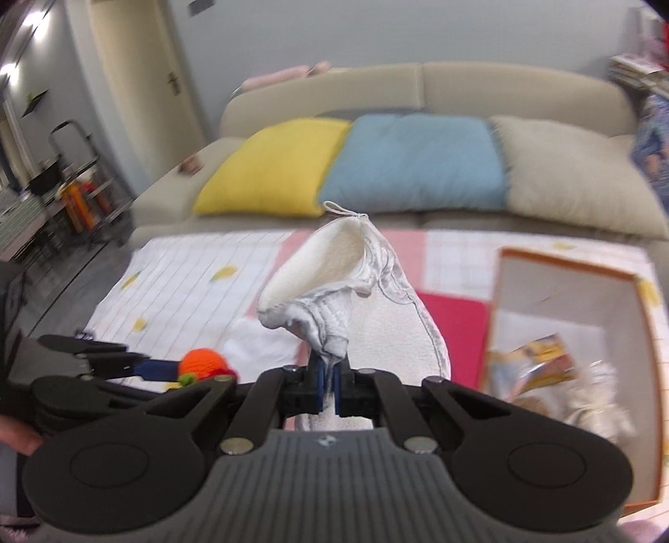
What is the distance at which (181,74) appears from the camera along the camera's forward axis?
2270 mm

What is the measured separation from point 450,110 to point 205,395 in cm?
126.3

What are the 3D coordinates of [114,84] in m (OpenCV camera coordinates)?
(-1.659, -1.531, 1.634)

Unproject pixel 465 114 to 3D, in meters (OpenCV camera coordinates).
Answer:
(0.519, -0.638, 0.997)

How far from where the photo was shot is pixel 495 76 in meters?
0.897

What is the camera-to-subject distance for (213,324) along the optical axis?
0.537 meters

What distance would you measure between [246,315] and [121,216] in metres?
2.421

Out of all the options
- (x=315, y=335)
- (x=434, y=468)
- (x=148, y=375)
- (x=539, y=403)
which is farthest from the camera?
(x=539, y=403)

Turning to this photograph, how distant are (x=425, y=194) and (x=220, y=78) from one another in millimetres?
1479

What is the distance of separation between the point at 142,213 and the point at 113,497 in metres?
1.210

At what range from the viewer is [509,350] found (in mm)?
369

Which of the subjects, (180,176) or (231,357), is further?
(180,176)

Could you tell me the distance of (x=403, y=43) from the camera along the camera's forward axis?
3.454ft

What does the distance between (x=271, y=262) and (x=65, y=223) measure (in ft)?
10.219

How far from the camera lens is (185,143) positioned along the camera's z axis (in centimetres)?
260.7

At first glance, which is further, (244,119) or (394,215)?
(244,119)

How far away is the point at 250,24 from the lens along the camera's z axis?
1150mm

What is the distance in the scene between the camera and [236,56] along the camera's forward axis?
1294mm

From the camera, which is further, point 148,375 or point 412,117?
point 412,117

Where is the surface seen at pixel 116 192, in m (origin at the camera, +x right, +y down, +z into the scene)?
(-1.799, -0.757, 2.137)

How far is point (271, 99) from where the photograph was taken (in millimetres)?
1265

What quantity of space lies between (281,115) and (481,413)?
4.748ft

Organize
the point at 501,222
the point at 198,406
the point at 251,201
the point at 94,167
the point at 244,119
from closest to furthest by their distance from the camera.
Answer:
1. the point at 198,406
2. the point at 501,222
3. the point at 251,201
4. the point at 244,119
5. the point at 94,167
